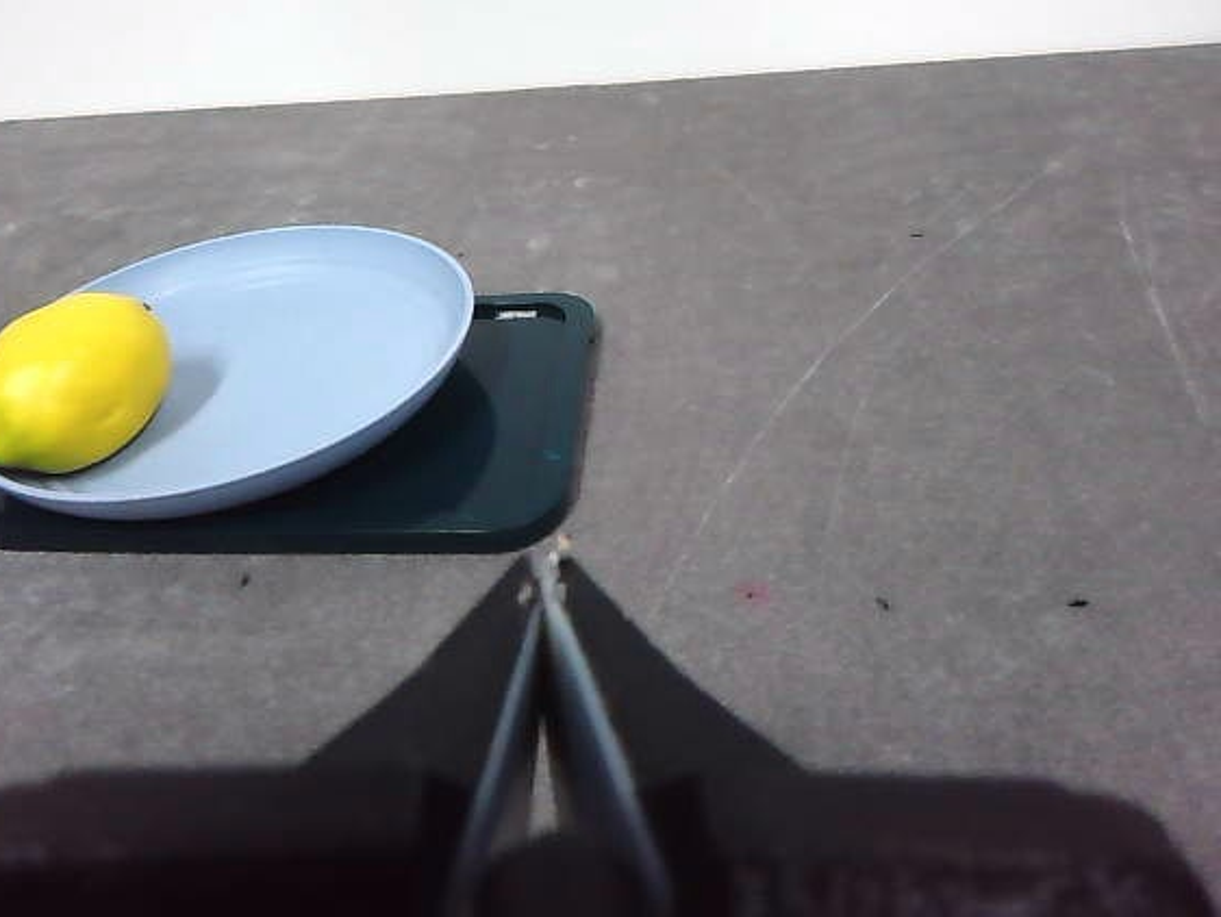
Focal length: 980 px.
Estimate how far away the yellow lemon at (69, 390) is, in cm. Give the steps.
Actual size ≈ 5.9 cm
Opposite edges: (32, 311), (102, 460)
Size in the image = √((102 − 32)² + (460 − 311)²) = 165 px
Depth = focal length × actual size / size in the image = 980 × 5.9 / 165 = 35.0 cm
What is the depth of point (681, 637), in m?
0.28
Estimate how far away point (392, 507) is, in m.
0.33
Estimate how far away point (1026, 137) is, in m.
0.56
